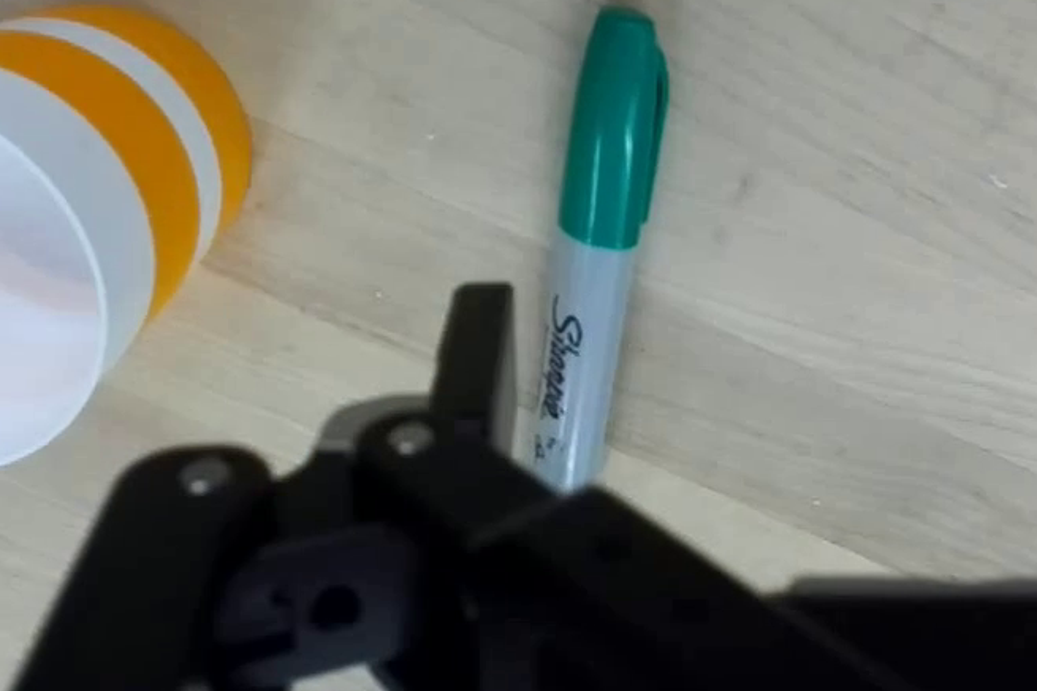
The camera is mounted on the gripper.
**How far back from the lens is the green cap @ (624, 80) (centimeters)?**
24.6

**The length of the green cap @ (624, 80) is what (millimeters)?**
53

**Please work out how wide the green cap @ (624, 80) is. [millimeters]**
20

